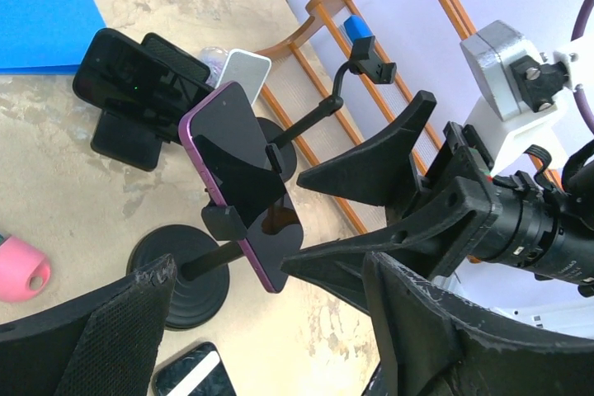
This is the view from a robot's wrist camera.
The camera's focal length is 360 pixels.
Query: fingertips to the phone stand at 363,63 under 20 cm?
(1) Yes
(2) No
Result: (2)
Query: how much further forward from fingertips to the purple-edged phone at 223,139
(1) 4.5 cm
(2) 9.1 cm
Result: (2)
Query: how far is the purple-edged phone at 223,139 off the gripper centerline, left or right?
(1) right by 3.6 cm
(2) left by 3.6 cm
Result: (2)
